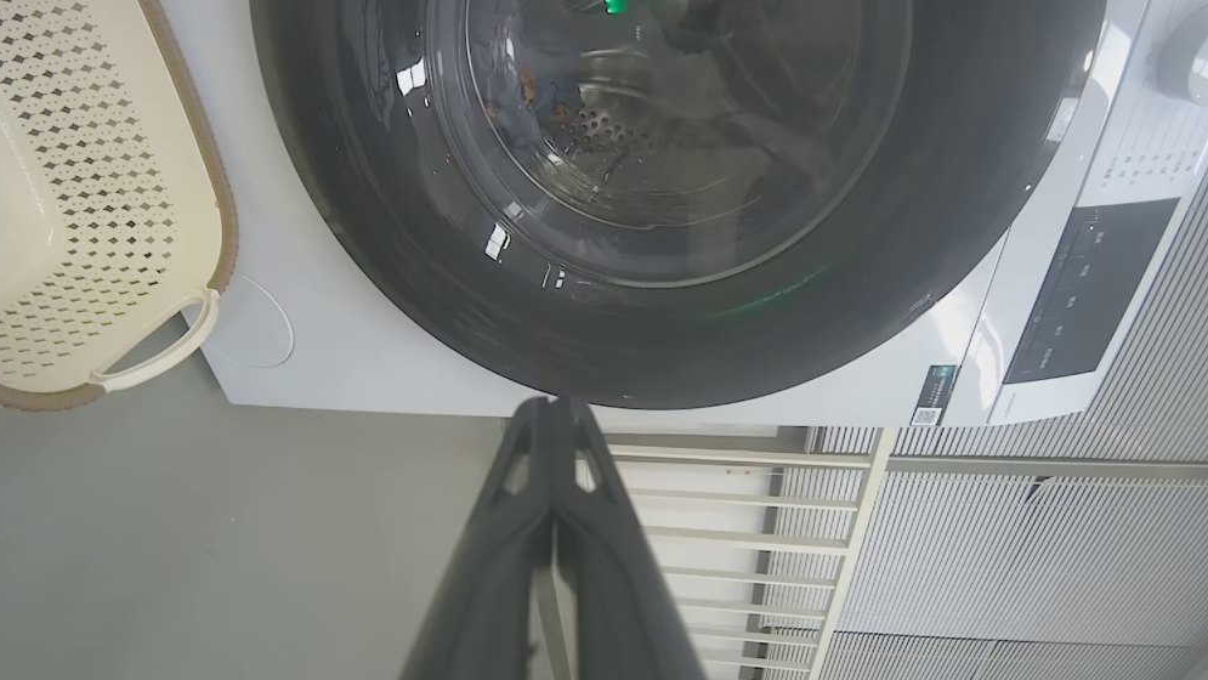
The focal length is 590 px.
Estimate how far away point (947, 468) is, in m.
1.153
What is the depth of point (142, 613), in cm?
48.6
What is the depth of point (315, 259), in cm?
45.9
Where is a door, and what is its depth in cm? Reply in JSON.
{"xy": [362, 186], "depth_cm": 37.8}
